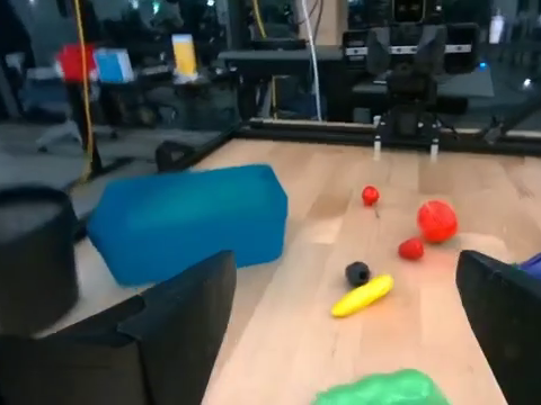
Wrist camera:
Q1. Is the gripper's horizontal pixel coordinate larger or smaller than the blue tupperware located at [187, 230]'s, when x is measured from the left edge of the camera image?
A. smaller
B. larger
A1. B

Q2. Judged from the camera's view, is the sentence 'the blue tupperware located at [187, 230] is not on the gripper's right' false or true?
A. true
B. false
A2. A

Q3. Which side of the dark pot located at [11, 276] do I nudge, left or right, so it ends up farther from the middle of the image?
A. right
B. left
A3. A

